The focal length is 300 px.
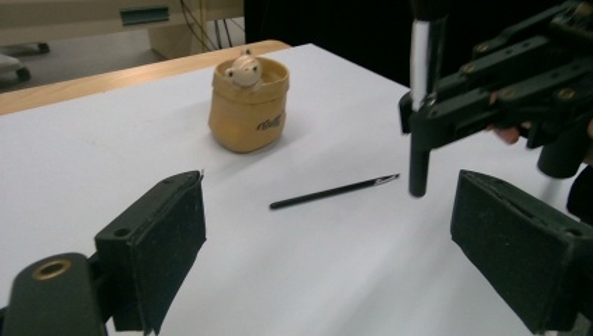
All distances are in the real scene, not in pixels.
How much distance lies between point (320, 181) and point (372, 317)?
5.42 inches

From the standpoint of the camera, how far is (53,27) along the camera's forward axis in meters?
1.168

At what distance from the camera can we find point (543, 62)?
173 mm

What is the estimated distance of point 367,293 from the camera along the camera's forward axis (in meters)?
0.223

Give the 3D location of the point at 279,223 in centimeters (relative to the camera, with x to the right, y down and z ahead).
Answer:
(-1.6, 4.8, 26.3)

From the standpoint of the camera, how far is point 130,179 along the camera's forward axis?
0.910ft

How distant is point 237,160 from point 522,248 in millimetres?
276

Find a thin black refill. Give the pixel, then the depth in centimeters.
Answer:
(334, 192), 29.7 centimeters

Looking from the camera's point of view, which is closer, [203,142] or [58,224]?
[58,224]

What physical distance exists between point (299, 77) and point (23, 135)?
1.176ft

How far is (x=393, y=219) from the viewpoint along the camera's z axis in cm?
28.3

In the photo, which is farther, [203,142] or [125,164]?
[203,142]

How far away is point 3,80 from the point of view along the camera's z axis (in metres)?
1.449

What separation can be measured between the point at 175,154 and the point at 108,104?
0.428 feet

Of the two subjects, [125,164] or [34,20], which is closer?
[125,164]

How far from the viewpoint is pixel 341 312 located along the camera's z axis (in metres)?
0.210

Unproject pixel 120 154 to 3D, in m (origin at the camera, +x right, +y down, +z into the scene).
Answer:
(-0.175, -0.013, 0.301)

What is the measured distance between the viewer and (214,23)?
5.634 feet
